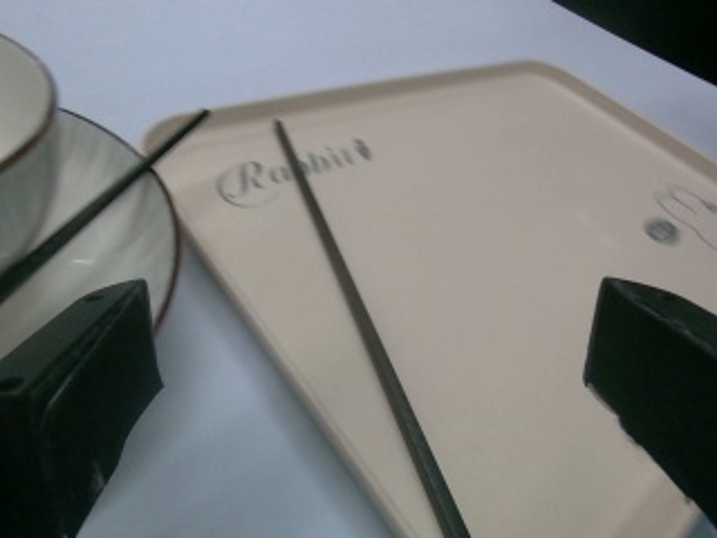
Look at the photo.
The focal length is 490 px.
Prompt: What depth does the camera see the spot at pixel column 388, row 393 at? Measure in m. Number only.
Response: 0.181

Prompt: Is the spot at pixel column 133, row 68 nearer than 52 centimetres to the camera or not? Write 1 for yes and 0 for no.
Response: 1

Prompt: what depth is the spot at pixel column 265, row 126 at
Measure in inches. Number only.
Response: 10.9

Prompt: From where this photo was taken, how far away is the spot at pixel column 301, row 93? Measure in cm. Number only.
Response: 29.2

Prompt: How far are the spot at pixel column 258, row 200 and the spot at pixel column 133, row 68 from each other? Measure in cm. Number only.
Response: 13.4

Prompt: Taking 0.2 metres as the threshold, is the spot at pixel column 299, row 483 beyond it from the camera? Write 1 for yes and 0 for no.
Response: 0

